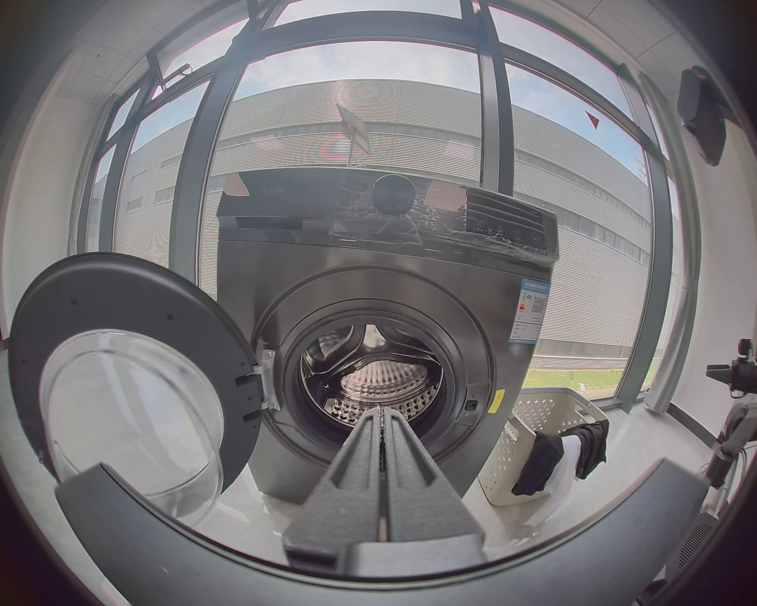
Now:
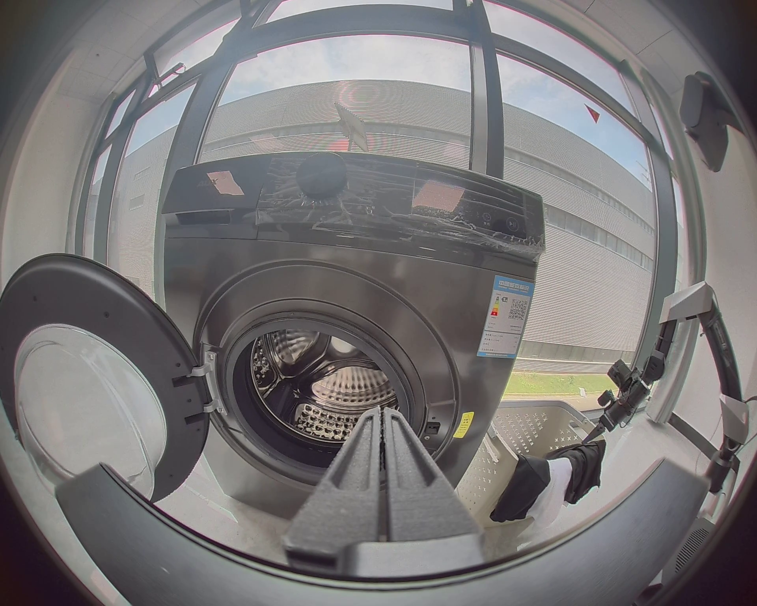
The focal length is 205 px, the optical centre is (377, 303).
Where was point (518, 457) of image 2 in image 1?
[536, 433]
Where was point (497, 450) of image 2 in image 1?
[516, 430]
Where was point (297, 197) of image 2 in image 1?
[372, 212]
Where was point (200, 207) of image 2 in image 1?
[265, 212]
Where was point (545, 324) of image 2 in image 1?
[548, 320]
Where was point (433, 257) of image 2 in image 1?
[479, 265]
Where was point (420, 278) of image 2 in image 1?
[469, 281]
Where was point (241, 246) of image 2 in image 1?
[313, 251]
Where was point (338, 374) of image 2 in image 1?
[368, 369]
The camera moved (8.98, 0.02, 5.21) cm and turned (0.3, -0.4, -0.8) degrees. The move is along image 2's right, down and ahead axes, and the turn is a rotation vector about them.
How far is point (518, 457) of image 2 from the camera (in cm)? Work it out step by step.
Match in image 1: (536, 433)
Lens distortion: too large to triangulate
Depth by eye ≈ 32.0 cm
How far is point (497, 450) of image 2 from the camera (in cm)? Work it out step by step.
Match in image 1: (516, 430)
Lens distortion: too large to triangulate
Depth by eye ≈ 38.4 cm
